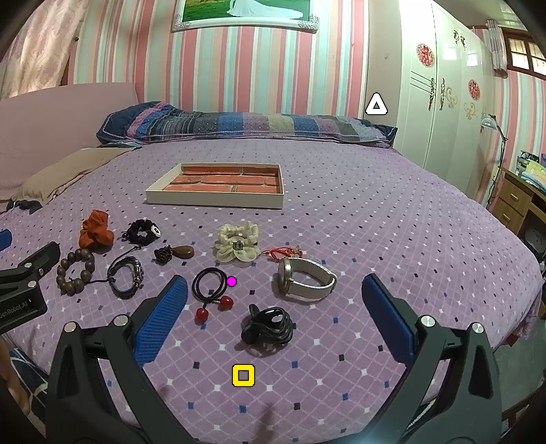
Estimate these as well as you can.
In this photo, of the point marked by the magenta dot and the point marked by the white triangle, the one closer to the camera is the point marked by the magenta dot.
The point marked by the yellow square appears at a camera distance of 6.9 in.
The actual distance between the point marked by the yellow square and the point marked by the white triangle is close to 81.3 in.
